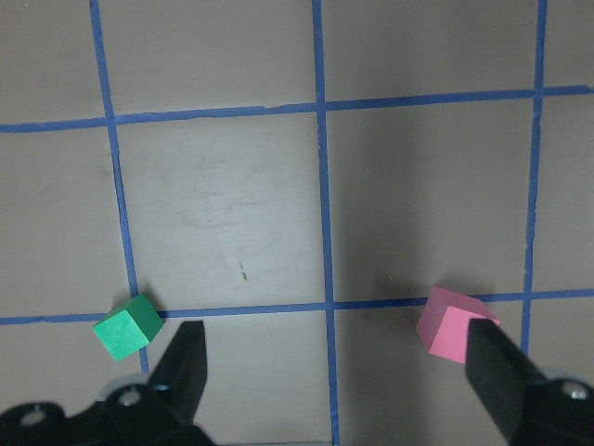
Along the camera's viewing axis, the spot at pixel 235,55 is 474 millimeters out.
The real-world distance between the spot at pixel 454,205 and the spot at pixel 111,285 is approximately 422 millimeters.
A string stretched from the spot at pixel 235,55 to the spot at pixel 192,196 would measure 165 millimeters.
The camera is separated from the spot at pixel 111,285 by 532 millimeters.
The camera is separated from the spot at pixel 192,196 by 507 millimeters.
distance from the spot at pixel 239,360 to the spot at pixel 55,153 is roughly 331 millimeters
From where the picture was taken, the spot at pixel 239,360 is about 550 millimeters away.
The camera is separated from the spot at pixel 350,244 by 517 millimeters.
